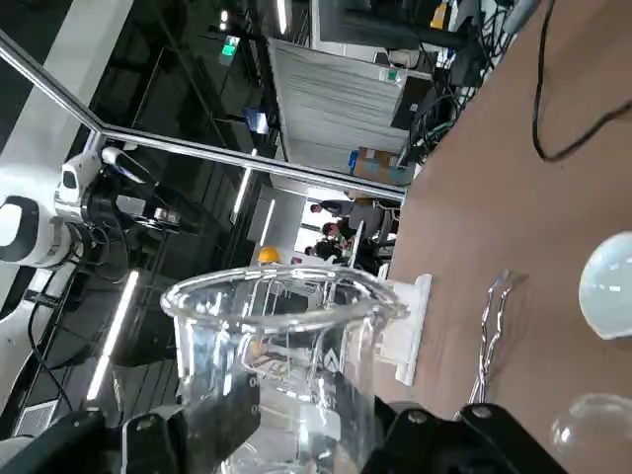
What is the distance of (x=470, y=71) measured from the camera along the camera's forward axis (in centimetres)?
80.4

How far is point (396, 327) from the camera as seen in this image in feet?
2.505

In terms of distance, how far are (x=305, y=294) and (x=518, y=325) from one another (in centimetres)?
31.7

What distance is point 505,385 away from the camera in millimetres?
390

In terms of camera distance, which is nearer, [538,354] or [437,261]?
[538,354]

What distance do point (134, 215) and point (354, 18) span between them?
0.750 metres

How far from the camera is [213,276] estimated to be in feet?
0.522

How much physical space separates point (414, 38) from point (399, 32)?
4.2 cm

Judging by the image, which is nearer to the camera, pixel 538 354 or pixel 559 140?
pixel 538 354

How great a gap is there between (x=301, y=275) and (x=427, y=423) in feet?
0.260

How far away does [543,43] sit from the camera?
1.608 ft

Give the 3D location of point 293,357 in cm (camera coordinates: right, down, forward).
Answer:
(-0.7, 3.6, 11.4)

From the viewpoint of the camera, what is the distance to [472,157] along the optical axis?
680 millimetres

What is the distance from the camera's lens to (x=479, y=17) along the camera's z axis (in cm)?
83.5

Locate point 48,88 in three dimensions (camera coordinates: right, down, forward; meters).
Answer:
(-0.768, -0.430, 1.085)

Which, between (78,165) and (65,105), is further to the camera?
(65,105)

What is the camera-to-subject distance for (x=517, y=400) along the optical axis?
0.359 metres
